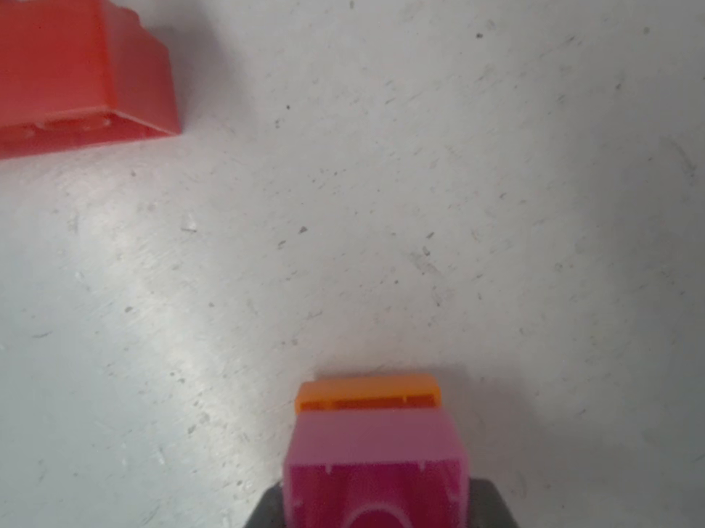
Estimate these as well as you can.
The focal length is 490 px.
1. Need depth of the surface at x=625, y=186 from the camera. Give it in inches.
4.5
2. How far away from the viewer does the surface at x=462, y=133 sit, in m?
0.112
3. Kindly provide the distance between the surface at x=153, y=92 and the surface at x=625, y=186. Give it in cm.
10.8
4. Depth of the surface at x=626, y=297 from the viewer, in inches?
4.7
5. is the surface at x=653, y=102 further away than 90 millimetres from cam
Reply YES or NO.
YES
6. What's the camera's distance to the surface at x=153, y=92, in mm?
96
